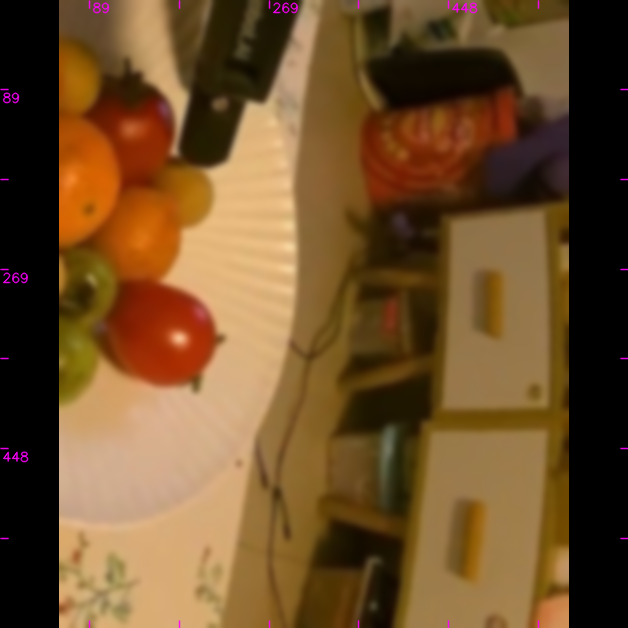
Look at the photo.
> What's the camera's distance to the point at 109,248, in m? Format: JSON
{"answer_m": 0.221}
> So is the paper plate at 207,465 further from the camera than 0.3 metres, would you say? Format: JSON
{"answer": false}
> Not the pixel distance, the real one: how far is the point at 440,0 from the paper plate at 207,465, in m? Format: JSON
{"answer_m": 1.558}
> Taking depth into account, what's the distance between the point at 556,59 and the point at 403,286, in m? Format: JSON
{"answer_m": 0.865}
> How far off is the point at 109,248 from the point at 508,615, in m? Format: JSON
{"answer_m": 0.925}
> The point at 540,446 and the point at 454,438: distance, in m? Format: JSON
{"answer_m": 0.146}
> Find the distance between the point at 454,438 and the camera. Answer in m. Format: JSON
{"answer_m": 1.093}
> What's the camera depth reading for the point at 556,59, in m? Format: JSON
{"answer_m": 1.663}
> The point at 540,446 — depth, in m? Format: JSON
{"answer_m": 1.024}
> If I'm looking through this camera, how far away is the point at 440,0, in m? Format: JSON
{"answer_m": 1.526}
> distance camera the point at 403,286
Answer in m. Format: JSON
{"answer_m": 1.306}
